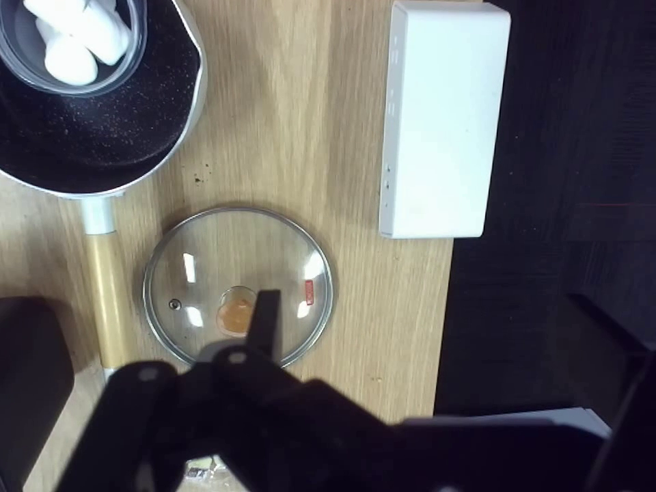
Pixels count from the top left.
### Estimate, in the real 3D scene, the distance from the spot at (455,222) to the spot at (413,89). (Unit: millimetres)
110mm

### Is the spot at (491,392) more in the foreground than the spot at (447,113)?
no

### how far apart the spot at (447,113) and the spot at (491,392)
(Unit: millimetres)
1384mm

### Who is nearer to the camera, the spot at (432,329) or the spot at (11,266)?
the spot at (11,266)

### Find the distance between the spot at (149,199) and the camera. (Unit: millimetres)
423mm

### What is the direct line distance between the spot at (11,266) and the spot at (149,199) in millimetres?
133mm

